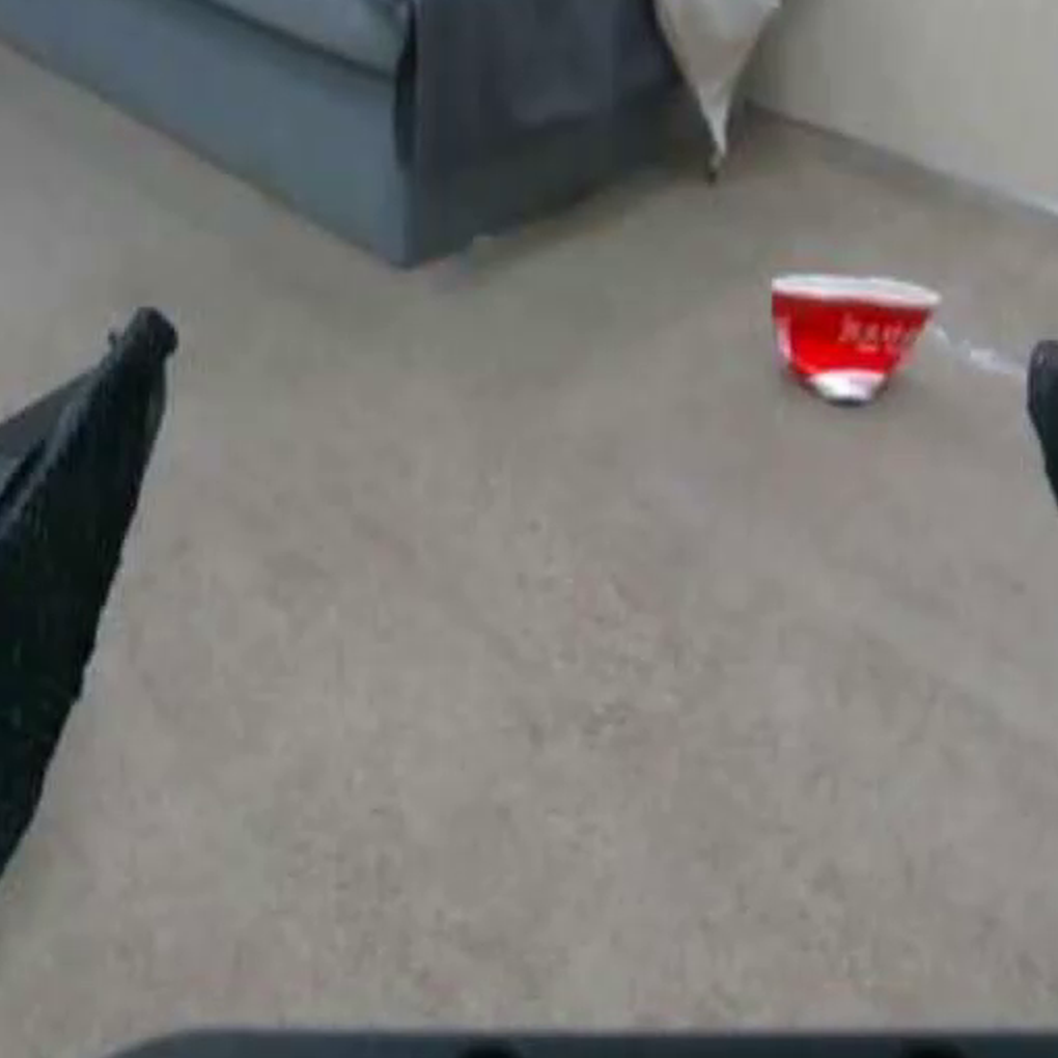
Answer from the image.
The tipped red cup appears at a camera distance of 0.95 metres.
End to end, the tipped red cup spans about 0.13 metres.
